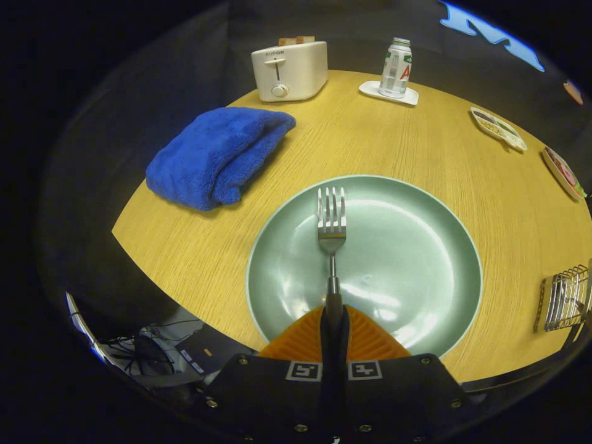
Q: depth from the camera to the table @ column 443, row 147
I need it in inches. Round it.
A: 9
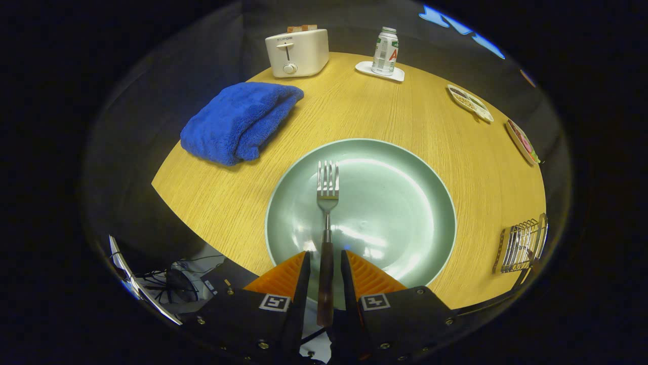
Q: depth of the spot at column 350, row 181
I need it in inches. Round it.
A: 7
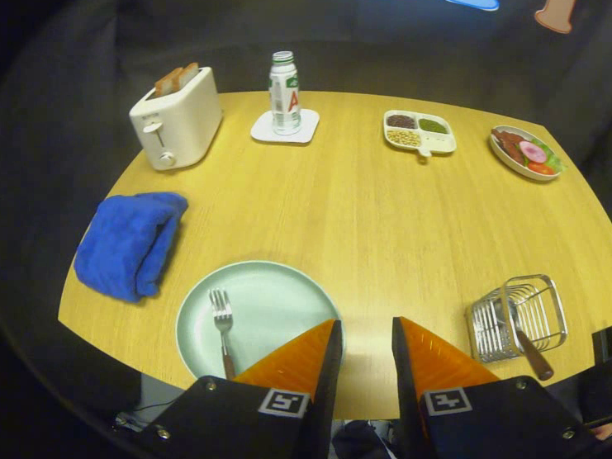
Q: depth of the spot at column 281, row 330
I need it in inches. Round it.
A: 11
